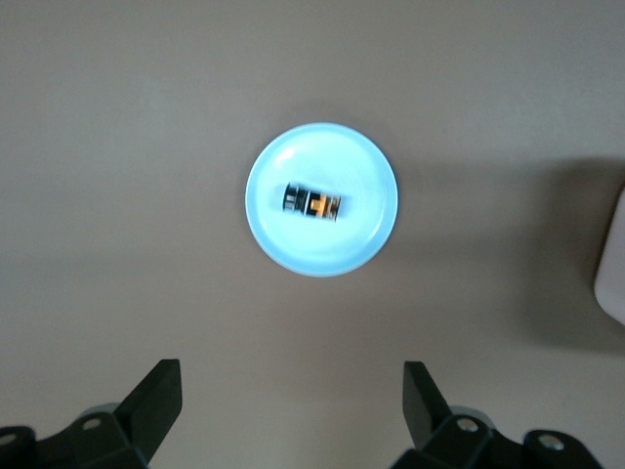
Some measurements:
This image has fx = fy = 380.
**Before I do anything, I need to know how wide the blue plate is. In centimeters, please.**
18.4

